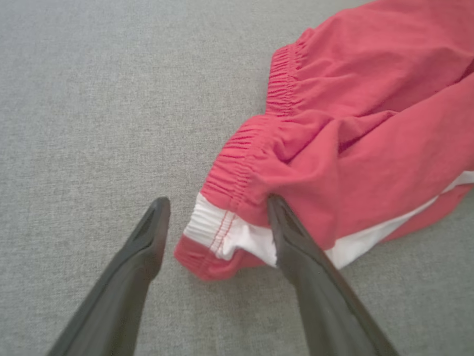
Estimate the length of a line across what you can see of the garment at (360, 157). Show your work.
True size ≈ 15.1 cm
Endpoints: (304, 32), (396, 237)
Size in pixels = √((396 - 304)² + (237 - 32)²) = 225 px
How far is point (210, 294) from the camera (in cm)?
13.4
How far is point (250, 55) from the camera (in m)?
0.225
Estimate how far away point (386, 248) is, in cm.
15.5
